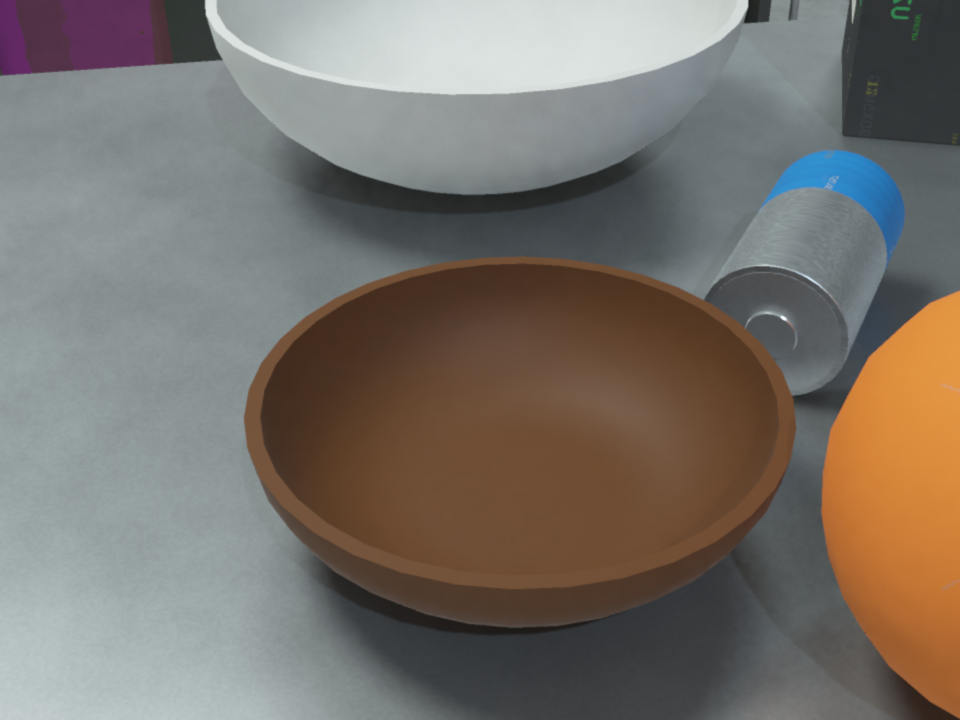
What's the range from the camera to the bowl at pixel (x=519, y=438), in cm? A rough figure will do.
27 centimetres
The battery at pixel (x=813, y=263) is how far from the spot at pixel (x=881, y=138), in cm? A rough figure will do.
14 centimetres
In terms of distance to the camera, which is greater: the spot at pixel (x=259, y=474) or the battery at pixel (x=813, y=263)?
the battery at pixel (x=813, y=263)
Give the depth of the spot at pixel (x=663, y=30) relative to the camera. [cm] A rough figure will do.
41 centimetres
